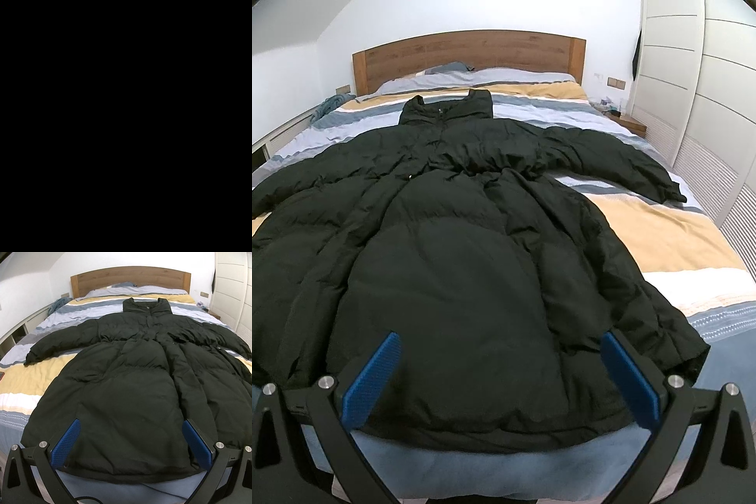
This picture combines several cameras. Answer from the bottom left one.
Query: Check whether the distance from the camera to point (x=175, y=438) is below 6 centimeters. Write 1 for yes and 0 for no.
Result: 0
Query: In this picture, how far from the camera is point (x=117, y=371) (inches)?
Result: roughly 8.8 inches
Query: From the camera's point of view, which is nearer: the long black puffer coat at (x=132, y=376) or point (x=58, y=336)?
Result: the long black puffer coat at (x=132, y=376)
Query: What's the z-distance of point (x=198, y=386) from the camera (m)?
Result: roughly 0.175 meters
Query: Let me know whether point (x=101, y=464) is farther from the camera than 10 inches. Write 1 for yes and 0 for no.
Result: 0
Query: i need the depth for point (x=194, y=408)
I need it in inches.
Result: roughly 5.8 inches
